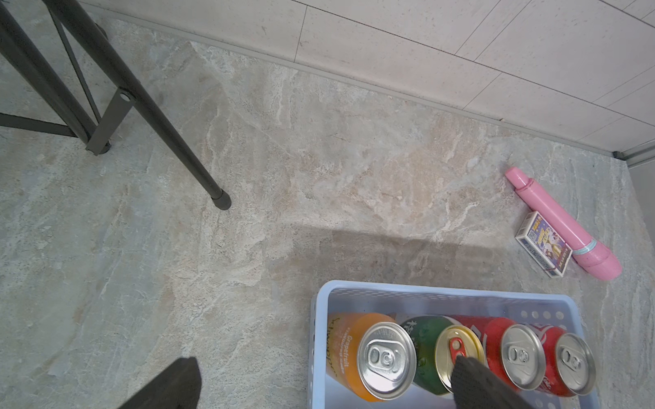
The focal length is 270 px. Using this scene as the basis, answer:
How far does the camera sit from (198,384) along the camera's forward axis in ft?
0.30

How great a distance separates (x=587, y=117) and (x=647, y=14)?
21.0cm

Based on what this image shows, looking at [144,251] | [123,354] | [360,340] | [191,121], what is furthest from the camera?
[191,121]

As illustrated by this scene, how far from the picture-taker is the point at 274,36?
401mm

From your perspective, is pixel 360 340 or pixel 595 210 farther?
pixel 595 210

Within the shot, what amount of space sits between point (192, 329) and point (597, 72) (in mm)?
668

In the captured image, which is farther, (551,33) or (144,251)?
(551,33)

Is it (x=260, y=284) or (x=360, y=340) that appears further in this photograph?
(x=260, y=284)

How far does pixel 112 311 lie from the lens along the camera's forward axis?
0.26m

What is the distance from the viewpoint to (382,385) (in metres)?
0.21

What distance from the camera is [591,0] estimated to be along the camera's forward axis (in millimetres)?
343

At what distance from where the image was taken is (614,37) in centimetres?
38.6

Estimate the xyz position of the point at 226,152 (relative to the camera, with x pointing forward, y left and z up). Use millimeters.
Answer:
(342, 125, 60)

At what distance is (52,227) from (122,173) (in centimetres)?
7.7

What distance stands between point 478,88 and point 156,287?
0.55 metres

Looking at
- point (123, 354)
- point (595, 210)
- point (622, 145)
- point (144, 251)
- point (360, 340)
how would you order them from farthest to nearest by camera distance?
point (622, 145), point (595, 210), point (144, 251), point (123, 354), point (360, 340)

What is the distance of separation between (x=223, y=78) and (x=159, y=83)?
7.7 cm

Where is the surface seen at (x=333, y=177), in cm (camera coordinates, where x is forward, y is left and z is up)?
(37.7, -0.8, 3.4)

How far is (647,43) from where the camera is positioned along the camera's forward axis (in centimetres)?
39.3

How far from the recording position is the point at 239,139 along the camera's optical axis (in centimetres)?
35.2

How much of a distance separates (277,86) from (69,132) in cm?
23.6

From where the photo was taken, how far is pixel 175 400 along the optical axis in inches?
3.00

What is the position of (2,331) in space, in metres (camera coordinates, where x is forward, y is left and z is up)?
(0.235, 0.284, -0.103)
